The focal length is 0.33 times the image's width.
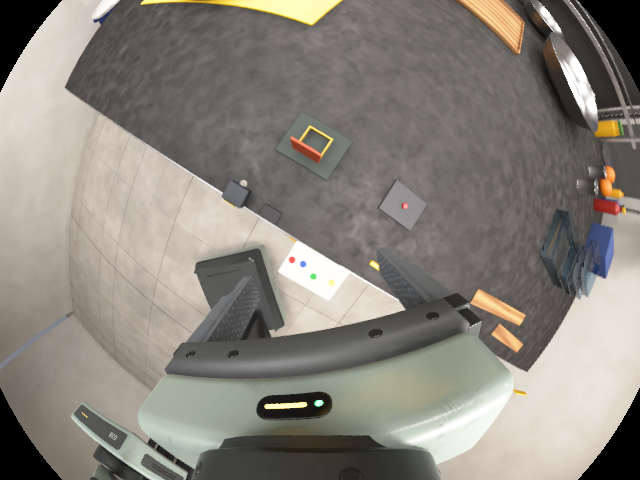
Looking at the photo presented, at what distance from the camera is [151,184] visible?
129.0 cm

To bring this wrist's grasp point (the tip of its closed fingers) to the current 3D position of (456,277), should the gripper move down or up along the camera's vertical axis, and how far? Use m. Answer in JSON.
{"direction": "down", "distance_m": 0.087}

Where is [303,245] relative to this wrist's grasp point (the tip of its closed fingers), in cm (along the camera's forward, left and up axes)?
(34.3, 3.8, 1.8)

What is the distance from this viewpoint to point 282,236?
1404 mm

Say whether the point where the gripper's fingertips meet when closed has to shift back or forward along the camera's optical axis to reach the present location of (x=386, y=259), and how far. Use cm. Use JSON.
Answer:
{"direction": "back", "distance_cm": 3.2}

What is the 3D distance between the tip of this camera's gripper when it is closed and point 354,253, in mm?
370

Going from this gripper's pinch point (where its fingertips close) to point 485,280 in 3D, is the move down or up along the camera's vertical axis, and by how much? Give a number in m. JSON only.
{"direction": "down", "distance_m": 0.110}

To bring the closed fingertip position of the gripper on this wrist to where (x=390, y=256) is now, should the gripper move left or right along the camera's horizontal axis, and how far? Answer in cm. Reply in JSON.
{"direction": "right", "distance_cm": 5.6}

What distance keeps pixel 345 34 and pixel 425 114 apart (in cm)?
33.2

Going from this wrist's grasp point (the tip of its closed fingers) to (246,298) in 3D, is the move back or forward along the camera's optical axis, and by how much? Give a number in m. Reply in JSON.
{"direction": "back", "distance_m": 0.026}

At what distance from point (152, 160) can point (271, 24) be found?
1.477 meters

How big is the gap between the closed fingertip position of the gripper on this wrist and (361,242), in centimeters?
37.0

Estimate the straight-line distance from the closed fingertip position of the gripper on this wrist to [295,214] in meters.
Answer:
0.351

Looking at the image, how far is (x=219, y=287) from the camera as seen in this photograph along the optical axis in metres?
1.191

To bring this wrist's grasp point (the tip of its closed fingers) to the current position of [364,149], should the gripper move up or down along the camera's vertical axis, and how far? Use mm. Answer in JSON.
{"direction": "up", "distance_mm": 255}

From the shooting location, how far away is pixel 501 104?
437mm

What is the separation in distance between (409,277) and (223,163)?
52.3 cm

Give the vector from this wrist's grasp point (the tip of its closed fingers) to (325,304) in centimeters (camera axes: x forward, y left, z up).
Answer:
(133.8, -4.4, -44.6)

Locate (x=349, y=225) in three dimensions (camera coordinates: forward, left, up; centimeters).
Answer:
(52.5, -7.4, 3.6)

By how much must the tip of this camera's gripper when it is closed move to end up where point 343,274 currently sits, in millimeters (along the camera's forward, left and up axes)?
(362, -65, -59)
